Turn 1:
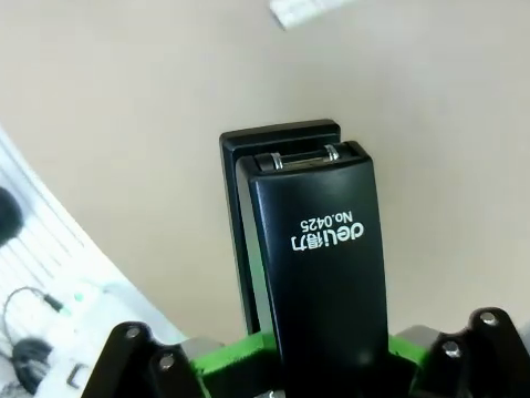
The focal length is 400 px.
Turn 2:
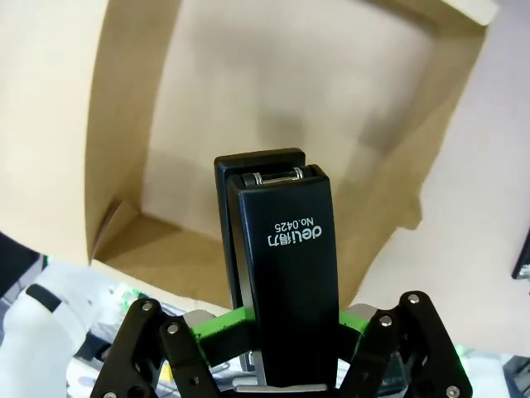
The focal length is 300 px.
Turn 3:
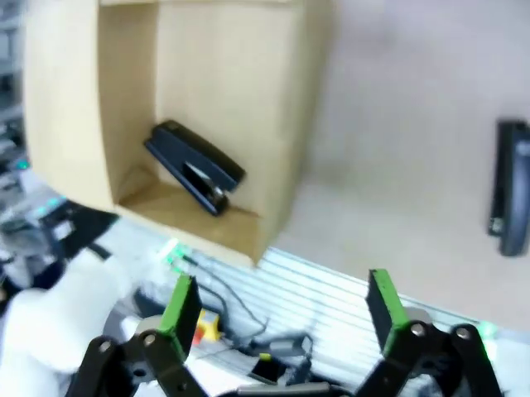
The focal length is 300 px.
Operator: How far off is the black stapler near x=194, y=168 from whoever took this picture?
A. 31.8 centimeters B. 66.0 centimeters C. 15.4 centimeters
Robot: A.
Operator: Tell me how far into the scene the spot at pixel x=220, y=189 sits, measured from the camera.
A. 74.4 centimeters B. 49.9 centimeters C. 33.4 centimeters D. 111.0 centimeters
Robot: C.
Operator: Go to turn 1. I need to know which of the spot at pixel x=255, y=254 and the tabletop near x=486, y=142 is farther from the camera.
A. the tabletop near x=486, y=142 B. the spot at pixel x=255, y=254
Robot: A.
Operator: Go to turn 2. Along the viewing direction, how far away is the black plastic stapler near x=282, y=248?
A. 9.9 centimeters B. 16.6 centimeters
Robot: A.
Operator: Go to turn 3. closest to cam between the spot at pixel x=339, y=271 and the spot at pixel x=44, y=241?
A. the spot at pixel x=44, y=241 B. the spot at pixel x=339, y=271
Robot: B.
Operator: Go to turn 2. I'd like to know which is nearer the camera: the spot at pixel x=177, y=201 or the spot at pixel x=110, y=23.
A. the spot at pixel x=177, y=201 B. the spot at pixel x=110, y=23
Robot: B.
